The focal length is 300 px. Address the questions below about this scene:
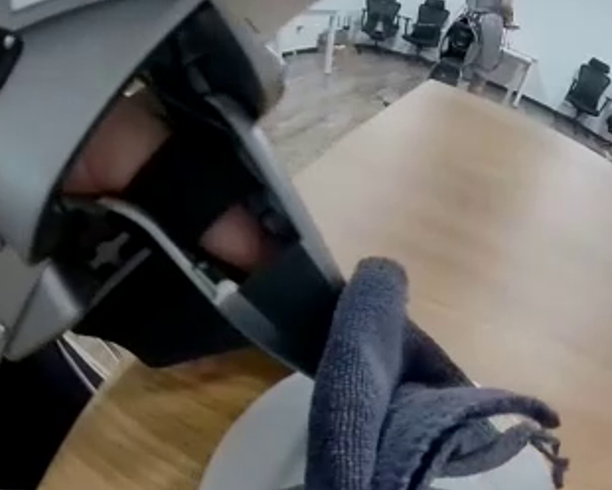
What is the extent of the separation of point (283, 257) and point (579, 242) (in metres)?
0.297

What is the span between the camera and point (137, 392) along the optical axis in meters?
0.126

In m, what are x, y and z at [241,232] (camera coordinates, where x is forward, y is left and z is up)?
(0.078, 0.016, 0.003)

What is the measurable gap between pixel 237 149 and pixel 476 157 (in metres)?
0.334

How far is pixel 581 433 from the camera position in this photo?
0.095 m

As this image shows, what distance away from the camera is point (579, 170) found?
0.355 m

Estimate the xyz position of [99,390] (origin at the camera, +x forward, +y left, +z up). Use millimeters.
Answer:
(127, 107, -64)

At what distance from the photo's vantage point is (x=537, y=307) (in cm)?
16.0

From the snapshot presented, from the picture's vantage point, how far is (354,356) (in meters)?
0.081

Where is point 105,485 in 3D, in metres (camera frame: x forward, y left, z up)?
(0.094, 0.094, -0.094)

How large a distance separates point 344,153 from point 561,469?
0.299m

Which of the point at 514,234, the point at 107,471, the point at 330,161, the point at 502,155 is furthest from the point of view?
the point at 502,155

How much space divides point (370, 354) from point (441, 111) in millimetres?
457

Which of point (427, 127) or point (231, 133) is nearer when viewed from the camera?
point (231, 133)

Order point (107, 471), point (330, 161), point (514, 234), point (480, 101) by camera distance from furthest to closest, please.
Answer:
point (480, 101), point (330, 161), point (514, 234), point (107, 471)

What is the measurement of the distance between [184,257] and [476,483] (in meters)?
0.136

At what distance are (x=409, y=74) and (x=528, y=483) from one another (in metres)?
4.710

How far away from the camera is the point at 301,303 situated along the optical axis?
0.265 ft

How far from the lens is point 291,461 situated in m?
0.097

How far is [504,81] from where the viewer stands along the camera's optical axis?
337.4cm

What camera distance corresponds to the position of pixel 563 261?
196 mm

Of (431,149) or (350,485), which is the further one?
(431,149)

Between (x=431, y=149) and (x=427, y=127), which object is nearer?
(x=431, y=149)
